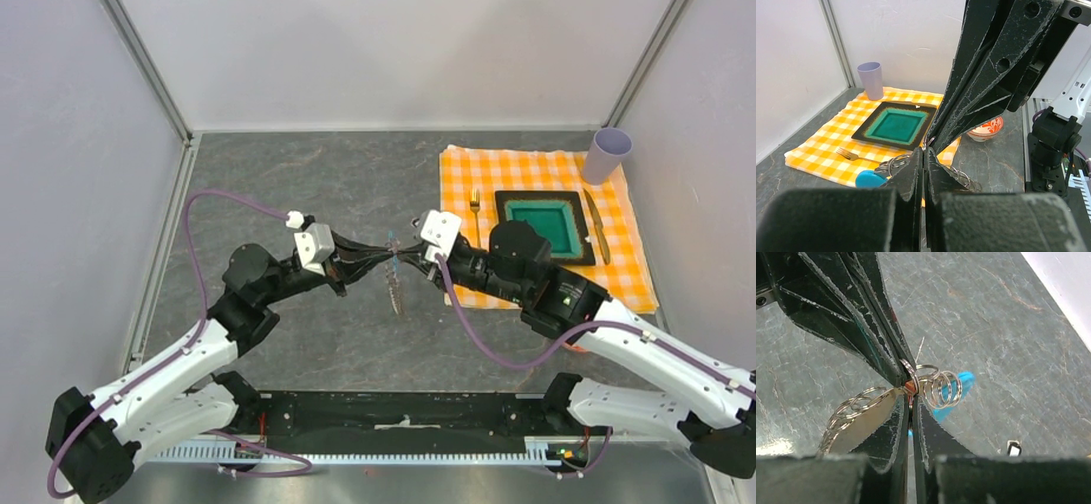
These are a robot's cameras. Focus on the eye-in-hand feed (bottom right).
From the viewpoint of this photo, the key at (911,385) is 15.2 centimeters away.
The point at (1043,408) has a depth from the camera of 55.1 centimeters.
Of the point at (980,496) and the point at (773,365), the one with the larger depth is the point at (773,365).
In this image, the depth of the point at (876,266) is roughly 13.2 centimeters.
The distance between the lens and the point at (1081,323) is 68.1 centimeters.
